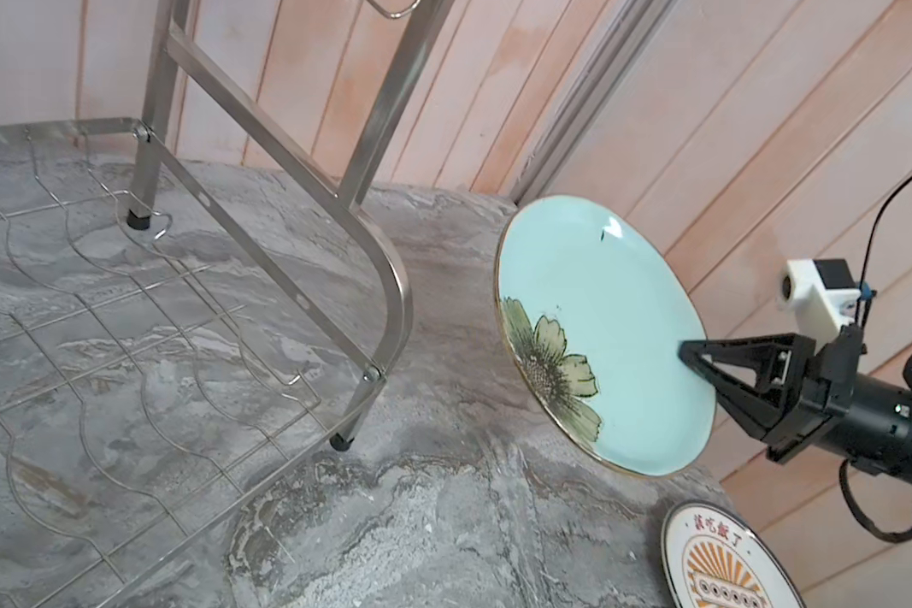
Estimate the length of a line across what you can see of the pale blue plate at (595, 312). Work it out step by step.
True size: about 19.2 cm
Opposite edges: (529, 205), (681, 468)
Apparent size = sqrt((681 - 529)^2 + (468 - 205)^2) = 304 px
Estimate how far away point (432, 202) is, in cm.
67.7
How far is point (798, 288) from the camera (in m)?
0.430
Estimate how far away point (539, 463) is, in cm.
49.8
